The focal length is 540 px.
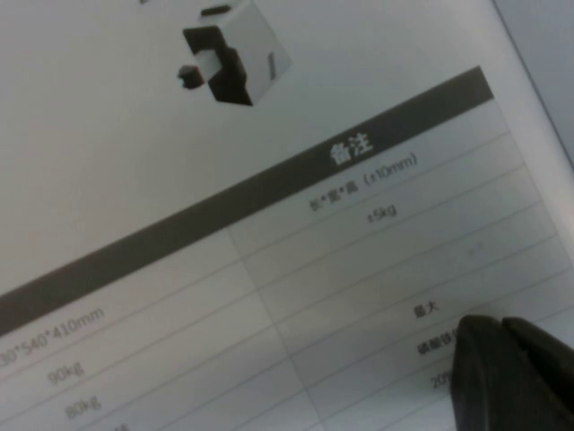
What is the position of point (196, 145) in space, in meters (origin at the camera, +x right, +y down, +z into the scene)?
(-0.022, -0.017, 0.128)

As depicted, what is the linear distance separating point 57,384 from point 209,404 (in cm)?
3.4

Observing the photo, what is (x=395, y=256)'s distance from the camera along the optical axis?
12.1 cm

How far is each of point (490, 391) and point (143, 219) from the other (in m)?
0.08

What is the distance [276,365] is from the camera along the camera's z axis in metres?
0.13

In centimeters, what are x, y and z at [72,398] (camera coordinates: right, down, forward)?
(-4.8, 4.0, 12.0)

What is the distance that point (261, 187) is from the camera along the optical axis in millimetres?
128

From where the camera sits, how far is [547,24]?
142 mm

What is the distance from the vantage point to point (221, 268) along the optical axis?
0.13 meters

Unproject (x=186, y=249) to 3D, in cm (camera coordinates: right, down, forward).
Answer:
(-2.4, 0.7, 12.6)

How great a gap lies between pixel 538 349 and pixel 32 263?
10.3 cm

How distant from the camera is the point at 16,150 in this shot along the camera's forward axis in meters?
0.12

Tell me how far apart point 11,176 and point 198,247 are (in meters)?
0.04

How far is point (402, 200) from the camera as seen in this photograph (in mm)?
123

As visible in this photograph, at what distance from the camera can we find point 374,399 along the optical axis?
127mm

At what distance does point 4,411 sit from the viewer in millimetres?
122

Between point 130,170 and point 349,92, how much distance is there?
0.176 ft

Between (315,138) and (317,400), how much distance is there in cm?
6.2
